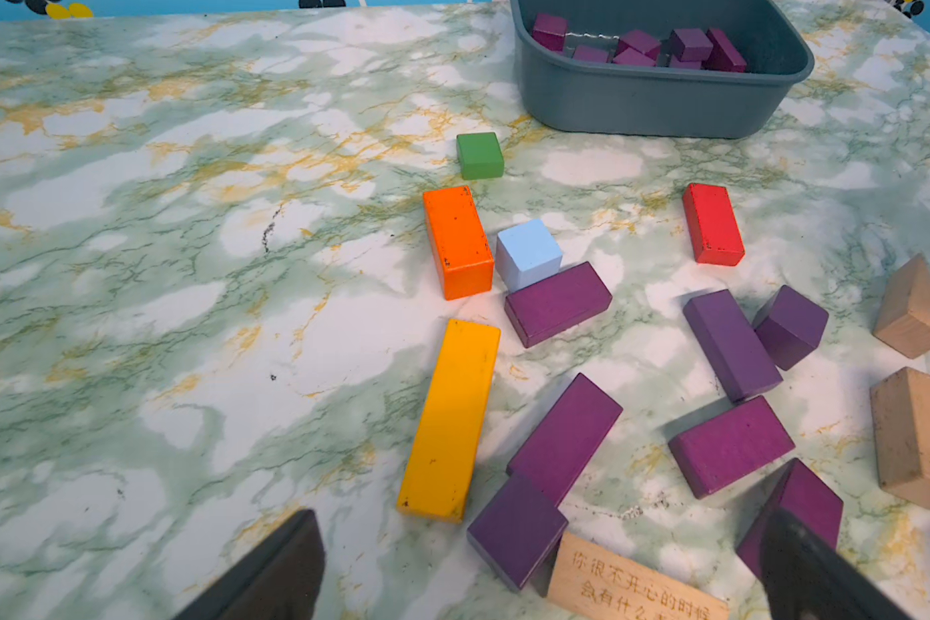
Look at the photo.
In a horizontally flipped copy of this photo, which side would the dark purple wooden cube seen at 788,324 be on compared with the green block seen at 477,145, left or right?
1) right 2) left
Answer: 2)
From the camera's view, which way should the dark purple wooden cube seen at 788,324 be slid if it is meant to get closer to the green block seen at 477,145 sideways: left or right?
1) left 2) right
Answer: 1)
